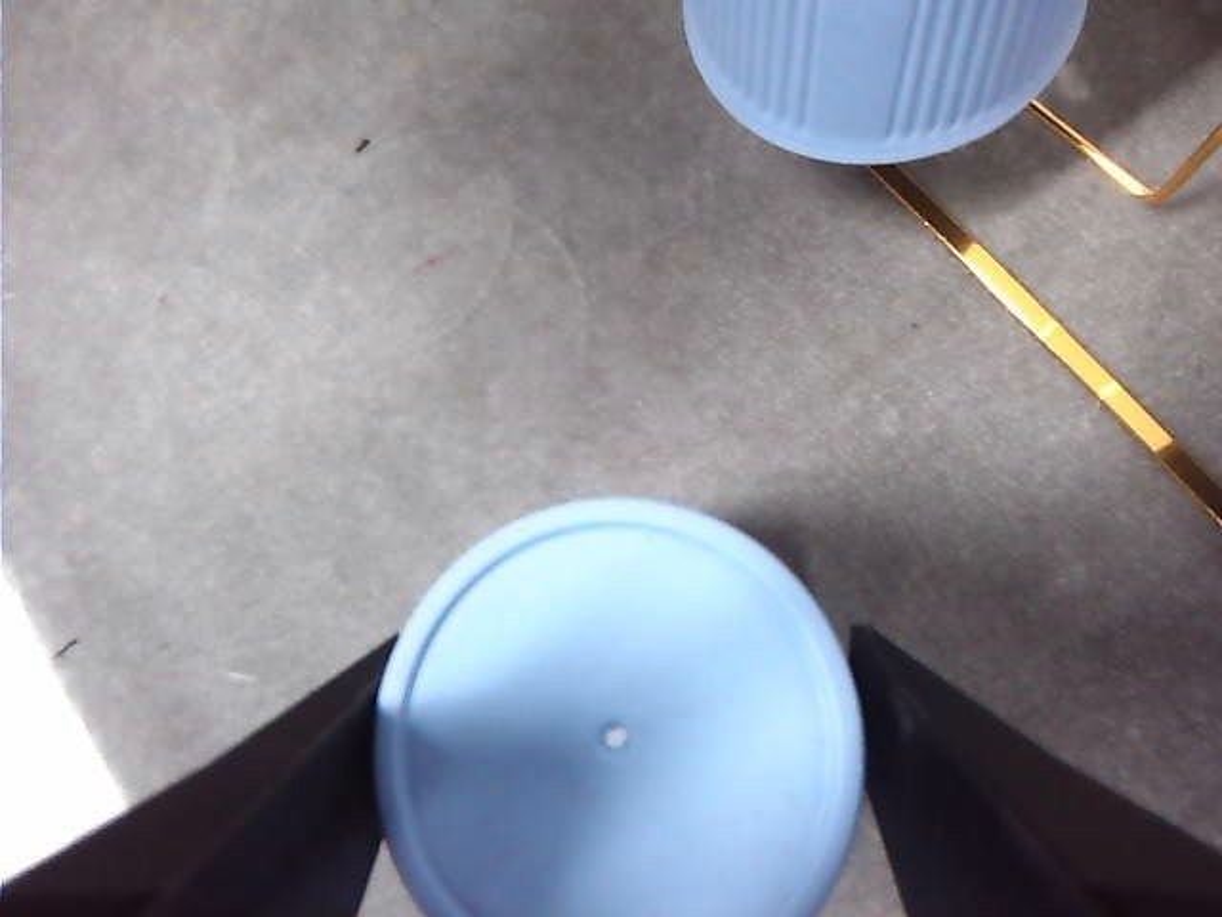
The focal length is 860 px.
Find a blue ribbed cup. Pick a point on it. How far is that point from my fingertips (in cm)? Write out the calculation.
Where the fingertips would meet: pixel (633, 662), depth: about 12.3 cm
Blue ribbed cup: pixel (842, 81), depth: about 14.9 cm
Forward = object depth - fingertip depth = 14.9 - 12.3 = 2.6 cm
Right of the fingertips: about 3.6 cm
Down from the fingertips: about -9.4 cm
Total distance = sqrt(forward^2 + right^2 + down^2) = sqrt(2.6^2 + 3.6^2 + (-9.4)^2) = 10.4 cm
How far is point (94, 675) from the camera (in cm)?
22.8
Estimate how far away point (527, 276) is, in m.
0.228
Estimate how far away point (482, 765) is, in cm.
9.8
